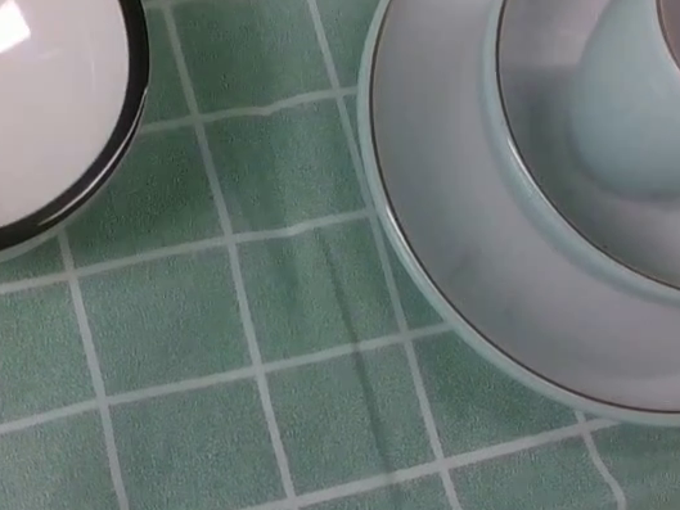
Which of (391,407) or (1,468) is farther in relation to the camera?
(391,407)

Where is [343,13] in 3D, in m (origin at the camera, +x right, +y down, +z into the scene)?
(0.001, -0.077, 0.378)

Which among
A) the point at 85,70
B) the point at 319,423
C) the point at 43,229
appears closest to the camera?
the point at 43,229

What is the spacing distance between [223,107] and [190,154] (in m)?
0.02

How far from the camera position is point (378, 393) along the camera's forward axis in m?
0.34

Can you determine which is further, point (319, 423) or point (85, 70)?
point (319, 423)

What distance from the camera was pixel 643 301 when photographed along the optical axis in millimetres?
365

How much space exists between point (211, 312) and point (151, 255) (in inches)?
0.97

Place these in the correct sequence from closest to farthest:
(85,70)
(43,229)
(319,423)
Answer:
(43,229), (85,70), (319,423)

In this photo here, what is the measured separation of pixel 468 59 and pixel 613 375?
0.352ft

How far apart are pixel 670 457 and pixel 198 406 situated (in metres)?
0.15

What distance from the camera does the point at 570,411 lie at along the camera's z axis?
1.182ft

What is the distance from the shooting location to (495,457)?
349 millimetres

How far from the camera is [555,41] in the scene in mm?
365

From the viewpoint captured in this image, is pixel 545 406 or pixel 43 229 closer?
pixel 43 229

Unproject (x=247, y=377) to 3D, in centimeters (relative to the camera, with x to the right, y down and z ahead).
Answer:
(-2.7, 3.6, 33.5)

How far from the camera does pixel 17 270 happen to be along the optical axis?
328mm

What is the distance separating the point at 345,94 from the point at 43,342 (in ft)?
0.40

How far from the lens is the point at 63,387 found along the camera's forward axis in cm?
32.0

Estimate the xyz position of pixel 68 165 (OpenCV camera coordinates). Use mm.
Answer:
(-69, -23, 293)

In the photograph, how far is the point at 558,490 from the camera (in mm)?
351

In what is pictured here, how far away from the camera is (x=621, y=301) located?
0.36 meters

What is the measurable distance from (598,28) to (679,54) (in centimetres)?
3.9
